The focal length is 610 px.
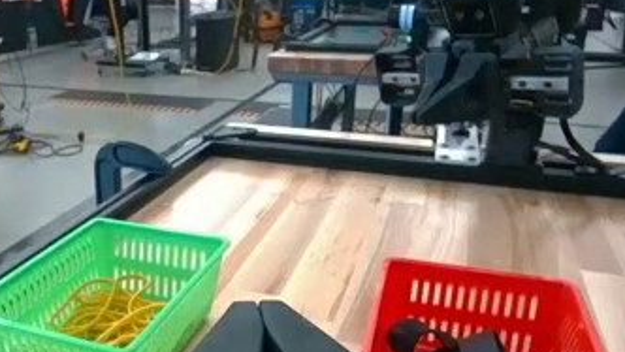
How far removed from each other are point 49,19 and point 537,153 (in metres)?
5.304

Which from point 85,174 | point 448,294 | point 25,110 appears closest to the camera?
point 448,294

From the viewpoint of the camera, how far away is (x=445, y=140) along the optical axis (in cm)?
83.5

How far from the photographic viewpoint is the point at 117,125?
14.398 feet

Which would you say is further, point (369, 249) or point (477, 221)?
point (477, 221)

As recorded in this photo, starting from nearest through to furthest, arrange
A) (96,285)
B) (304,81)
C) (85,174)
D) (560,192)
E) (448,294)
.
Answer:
(448,294) → (96,285) → (560,192) → (304,81) → (85,174)

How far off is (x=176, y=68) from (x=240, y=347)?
19.513 ft

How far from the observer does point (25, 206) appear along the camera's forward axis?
2.902 metres

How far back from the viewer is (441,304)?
40.4 cm

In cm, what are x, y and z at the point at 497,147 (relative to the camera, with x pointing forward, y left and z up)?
(74.6, -20.7, 3.0)

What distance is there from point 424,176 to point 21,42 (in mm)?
5165

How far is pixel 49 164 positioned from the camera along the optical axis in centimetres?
354.1

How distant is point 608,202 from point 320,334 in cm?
68.7

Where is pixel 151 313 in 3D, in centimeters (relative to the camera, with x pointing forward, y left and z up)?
(40.7, 11.2, -9.5)

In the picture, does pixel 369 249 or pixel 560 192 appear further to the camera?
pixel 560 192

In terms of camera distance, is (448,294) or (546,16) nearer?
(448,294)

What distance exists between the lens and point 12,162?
3539 mm

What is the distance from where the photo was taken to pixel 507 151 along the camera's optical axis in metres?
0.744

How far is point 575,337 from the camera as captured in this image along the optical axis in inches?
13.94

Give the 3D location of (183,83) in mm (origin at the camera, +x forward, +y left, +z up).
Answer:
(5496, 1176, 834)

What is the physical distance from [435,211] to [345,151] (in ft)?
0.557

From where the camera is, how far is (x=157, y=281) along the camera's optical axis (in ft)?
1.426

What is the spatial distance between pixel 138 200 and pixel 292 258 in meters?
0.194
